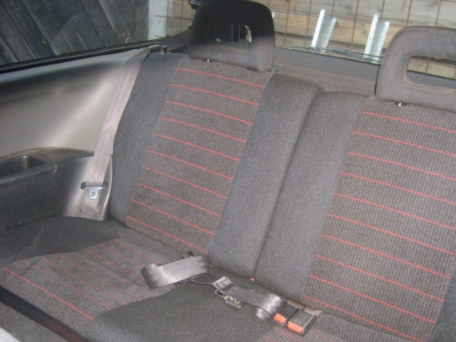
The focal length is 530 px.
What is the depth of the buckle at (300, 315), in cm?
123.2
